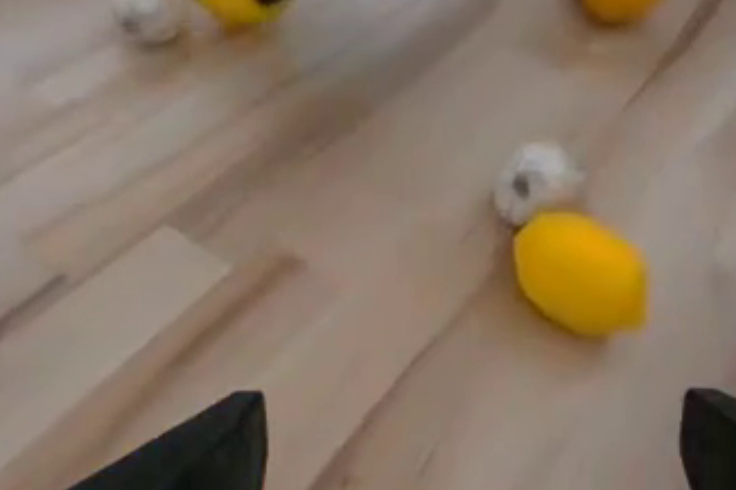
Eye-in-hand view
> Is the yellow fruit located at (579, 265) positioned less than 10cm from the arm's fingertips?
A. No
B. Yes
A
